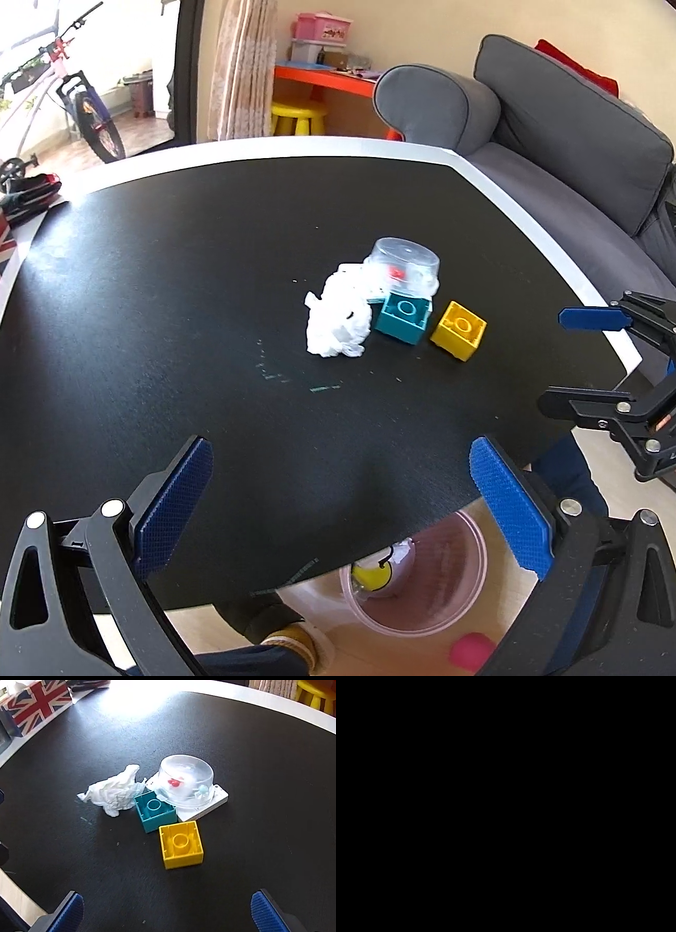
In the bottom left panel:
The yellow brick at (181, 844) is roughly 3.3 cm across.
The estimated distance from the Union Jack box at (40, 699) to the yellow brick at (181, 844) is 45.9 cm.
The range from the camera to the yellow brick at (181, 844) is 17.9 cm.
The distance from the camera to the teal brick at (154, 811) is 19.4 cm.
